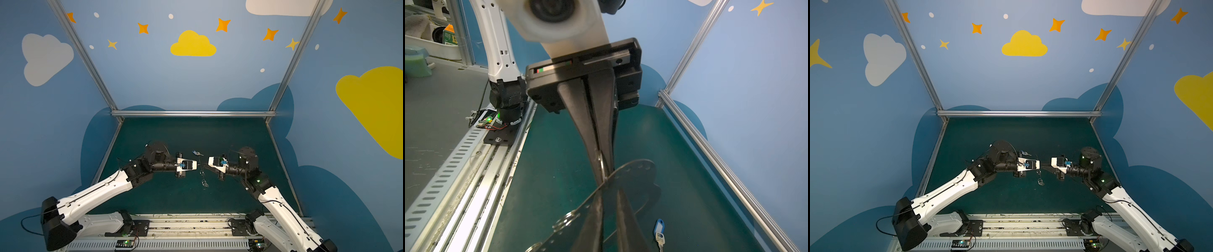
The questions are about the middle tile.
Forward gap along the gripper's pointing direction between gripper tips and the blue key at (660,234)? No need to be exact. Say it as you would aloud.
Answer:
One hundred thirty-one millimetres.
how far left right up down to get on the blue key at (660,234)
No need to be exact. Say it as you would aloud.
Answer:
Right: one hundred thirty-six millimetres / down: three hundred twenty-six millimetres.
